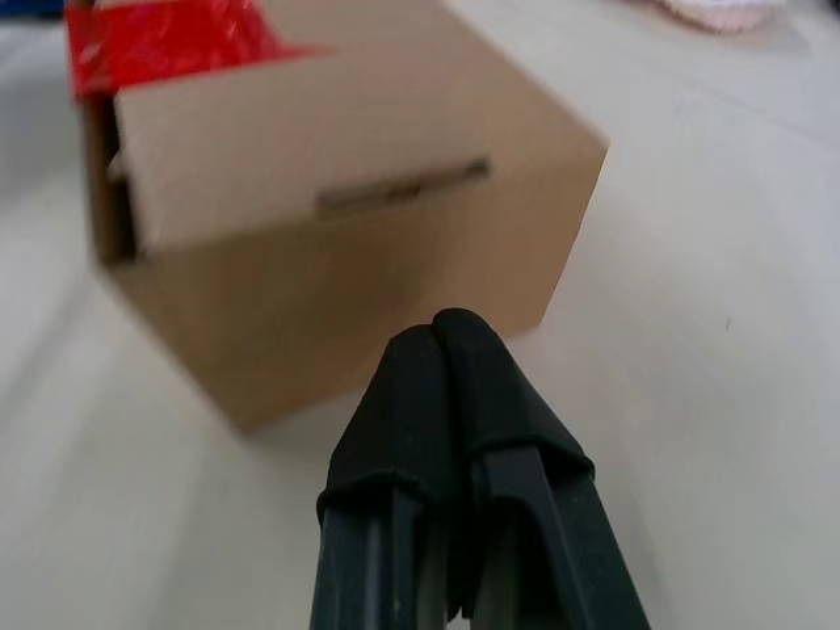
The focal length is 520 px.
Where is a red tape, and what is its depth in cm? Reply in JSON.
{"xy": [150, 42], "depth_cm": 12.7}
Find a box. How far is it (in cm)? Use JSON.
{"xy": [295, 210], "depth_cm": 8.5}
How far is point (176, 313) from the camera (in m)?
0.086
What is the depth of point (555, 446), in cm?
6.2
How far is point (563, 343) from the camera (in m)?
0.145
